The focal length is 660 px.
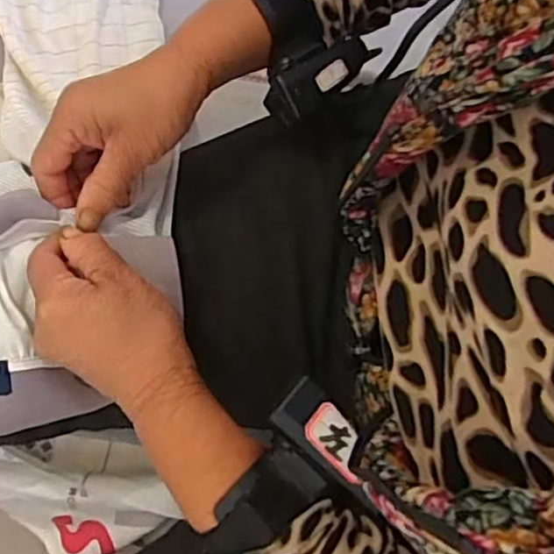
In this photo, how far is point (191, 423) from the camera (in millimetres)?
336

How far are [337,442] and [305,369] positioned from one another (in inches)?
3.93

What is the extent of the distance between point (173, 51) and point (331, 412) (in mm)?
219

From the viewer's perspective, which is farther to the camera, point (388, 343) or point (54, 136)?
point (54, 136)

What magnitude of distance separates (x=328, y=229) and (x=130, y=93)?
15.5 cm

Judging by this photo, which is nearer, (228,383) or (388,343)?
(388,343)

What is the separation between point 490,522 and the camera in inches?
8.34

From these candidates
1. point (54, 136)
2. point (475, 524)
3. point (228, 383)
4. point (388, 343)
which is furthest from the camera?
point (228, 383)

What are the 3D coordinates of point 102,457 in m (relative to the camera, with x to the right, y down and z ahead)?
(-0.137, 0.139, 0.523)

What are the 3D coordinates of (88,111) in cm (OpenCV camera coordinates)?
(-11.0, -9.5, 36.5)

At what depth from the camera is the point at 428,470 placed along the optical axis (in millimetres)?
306

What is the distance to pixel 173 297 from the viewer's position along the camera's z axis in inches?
15.58

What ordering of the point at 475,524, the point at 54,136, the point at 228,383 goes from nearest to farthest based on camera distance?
the point at 475,524, the point at 54,136, the point at 228,383

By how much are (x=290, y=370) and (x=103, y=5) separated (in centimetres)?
34.6

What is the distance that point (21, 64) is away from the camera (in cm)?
49.8

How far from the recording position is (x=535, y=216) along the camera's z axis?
0.845 ft

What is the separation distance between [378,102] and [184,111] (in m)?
0.13

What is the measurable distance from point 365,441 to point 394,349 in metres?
0.04

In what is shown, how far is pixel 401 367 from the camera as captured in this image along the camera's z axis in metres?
0.32

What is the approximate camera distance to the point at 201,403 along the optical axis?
34.3cm

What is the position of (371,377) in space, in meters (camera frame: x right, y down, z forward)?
(0.048, 0.052, 0.379)

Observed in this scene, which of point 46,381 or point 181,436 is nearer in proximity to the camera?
point 181,436

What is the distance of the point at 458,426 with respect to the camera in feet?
0.94
